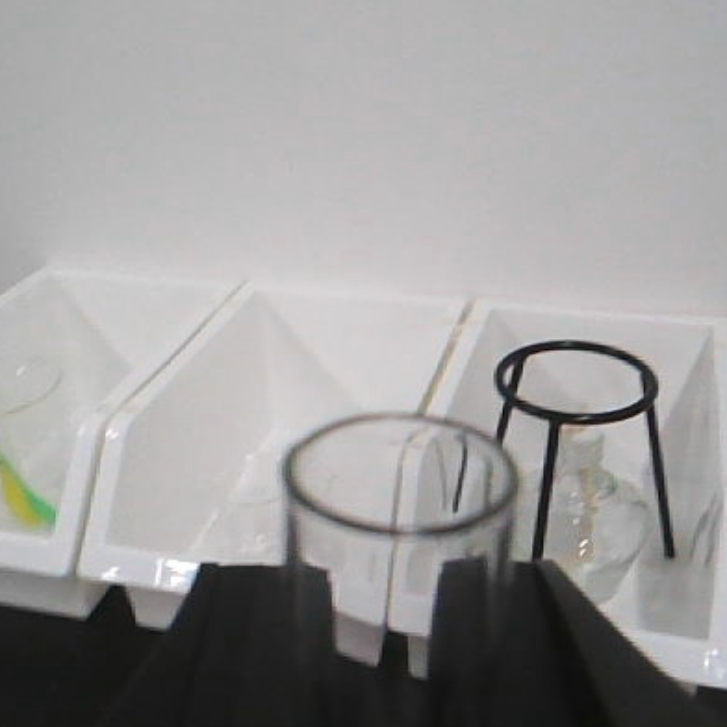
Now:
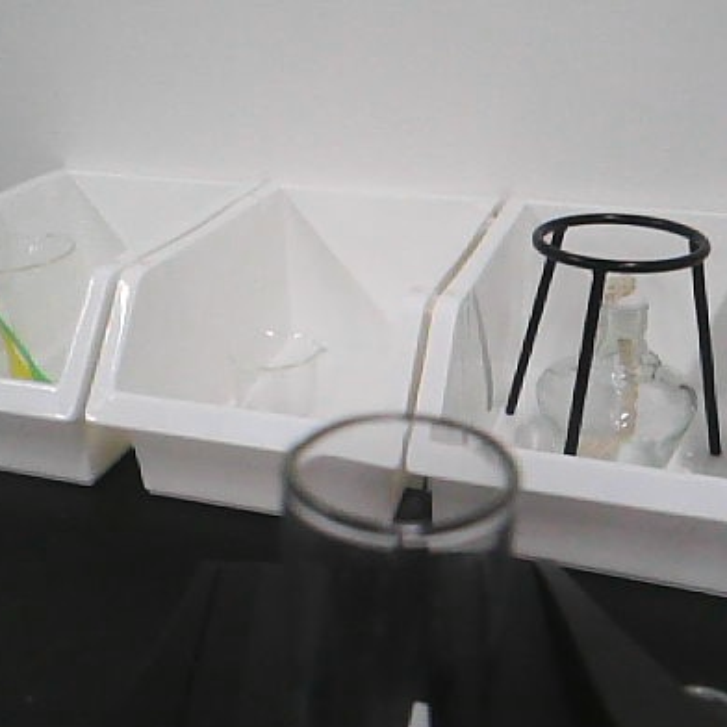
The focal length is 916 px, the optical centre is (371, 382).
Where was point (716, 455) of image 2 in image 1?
[671, 558]
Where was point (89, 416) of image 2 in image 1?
[82, 570]
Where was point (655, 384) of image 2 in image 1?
[611, 509]
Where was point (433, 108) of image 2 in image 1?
[396, 223]
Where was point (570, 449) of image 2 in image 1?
hidden
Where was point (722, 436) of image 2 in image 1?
[675, 538]
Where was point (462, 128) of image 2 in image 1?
[425, 241]
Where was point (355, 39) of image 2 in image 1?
[318, 161]
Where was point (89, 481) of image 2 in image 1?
[84, 615]
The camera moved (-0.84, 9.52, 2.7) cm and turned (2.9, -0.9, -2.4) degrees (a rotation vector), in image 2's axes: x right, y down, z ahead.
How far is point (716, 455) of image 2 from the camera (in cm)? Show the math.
Match in image 1: (671, 558)
Lens distortion: small
Corrected for the turn = (671, 558) rotated by (-2.9, 0.9, 2.4) degrees = (682, 621)
Parallax in y = 621 - 455 = 166 px
Pixels from centre = 621 - 382 = 239 px
Depth = (focal length * move down - pixels from centre * move ahead) / parallax = (916 * 9.52 - 239 * 2.7) / 166 = (8720.32 - 645.3) / 166 = 8075.02 / 166 = 48.6 cm
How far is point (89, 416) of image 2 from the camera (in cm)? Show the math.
Match in image 1: (82, 570)
Lens distortion: small
Corrected for the turn = (82, 570) rotated by (-2.9, 0.9, 2.4) degrees = (86, 606)
Parallax in y = 606 - 416 = 190 px
Pixels from centre = 606 - 382 = 224 px
Depth = (focal length * move down - pixels from centre * move ahead) / parallax = (916 * 9.52 - 224 * 2.7) / 190 = (8720.32 - 604.8) / 190 = 8115.52 / 190 = 42.7 cm
